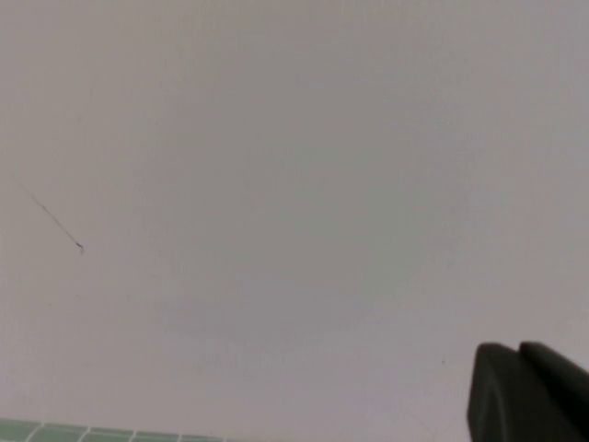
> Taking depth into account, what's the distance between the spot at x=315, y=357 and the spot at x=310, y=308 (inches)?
Close to 2.2 inches.
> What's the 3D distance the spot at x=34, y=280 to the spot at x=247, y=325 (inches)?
~8.5 inches
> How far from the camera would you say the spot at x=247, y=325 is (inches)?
22.9 inches, roughly.
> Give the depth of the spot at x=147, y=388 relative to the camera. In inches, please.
Its depth is about 23.2 inches.
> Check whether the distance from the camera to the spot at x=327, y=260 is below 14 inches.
nope
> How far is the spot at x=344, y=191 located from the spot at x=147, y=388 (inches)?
Roughly 11.6 inches in a straight line.
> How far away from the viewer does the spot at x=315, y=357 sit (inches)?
23.2 inches, roughly.
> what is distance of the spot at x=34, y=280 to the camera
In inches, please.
Roughly 21.7 inches.
